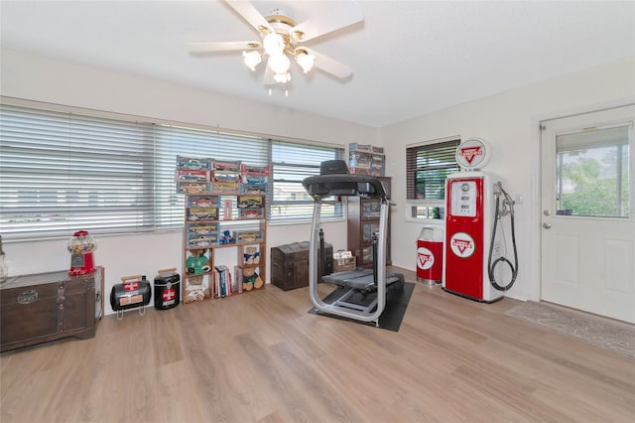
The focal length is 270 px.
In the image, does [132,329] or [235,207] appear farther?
[235,207]

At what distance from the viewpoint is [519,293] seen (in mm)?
3324

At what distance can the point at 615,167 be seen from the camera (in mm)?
2744

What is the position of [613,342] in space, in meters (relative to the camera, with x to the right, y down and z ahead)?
(2.60, 1.15, 2.33)

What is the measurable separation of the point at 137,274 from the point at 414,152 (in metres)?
4.45

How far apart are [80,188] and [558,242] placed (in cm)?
540

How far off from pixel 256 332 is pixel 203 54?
2.73m

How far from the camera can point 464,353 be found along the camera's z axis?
2.16m

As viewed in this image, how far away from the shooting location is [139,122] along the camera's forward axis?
10.1ft

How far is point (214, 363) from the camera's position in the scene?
2033 mm

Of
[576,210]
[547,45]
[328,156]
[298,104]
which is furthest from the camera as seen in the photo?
[328,156]

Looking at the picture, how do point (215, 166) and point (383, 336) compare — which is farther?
point (215, 166)

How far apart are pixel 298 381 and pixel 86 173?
2.99 m

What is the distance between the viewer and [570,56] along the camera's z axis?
8.45ft

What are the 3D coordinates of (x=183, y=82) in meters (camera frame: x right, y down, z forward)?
(-1.64, -1.56, 3.22)

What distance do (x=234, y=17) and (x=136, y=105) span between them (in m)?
1.76

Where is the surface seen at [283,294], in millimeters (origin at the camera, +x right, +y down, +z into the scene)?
(-454, 1100, 3518)

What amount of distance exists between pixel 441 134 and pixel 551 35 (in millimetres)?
1936

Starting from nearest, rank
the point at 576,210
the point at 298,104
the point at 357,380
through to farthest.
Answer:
the point at 357,380 < the point at 576,210 < the point at 298,104

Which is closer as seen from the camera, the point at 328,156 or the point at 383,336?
the point at 383,336

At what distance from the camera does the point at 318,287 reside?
3.83 m

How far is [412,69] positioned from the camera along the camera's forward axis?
2.84 m

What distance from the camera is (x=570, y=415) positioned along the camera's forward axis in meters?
1.56
